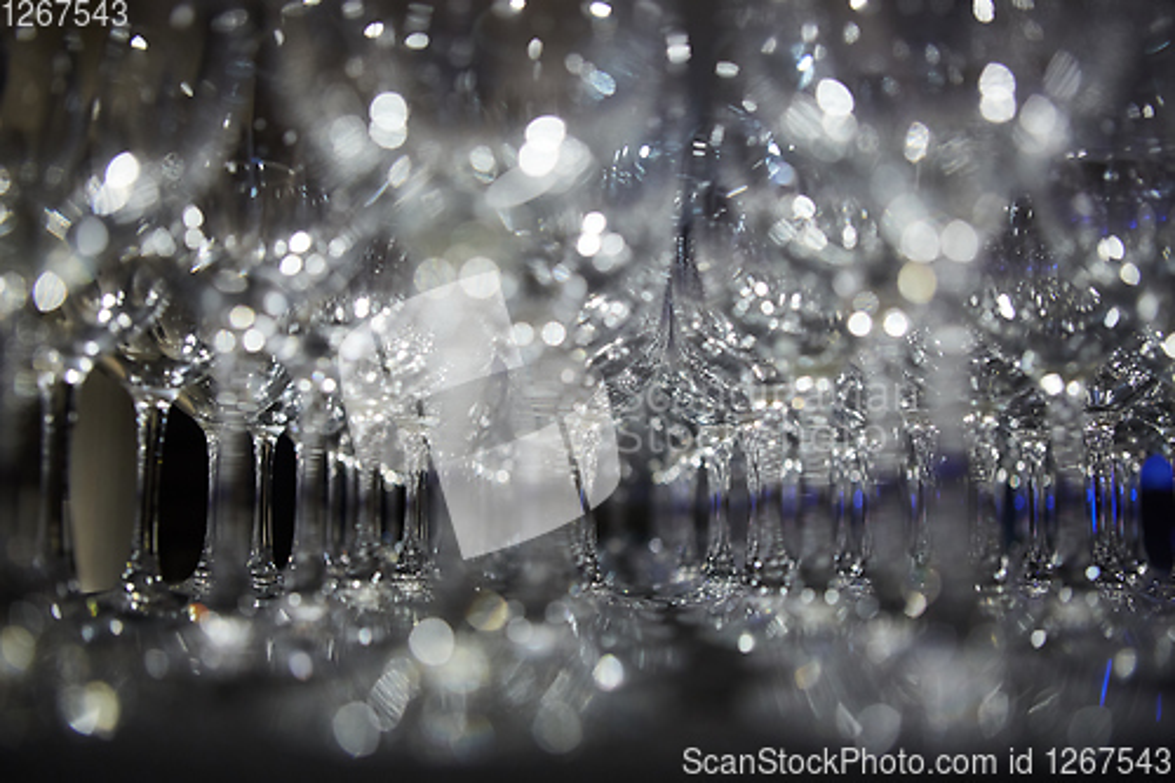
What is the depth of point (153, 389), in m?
0.517
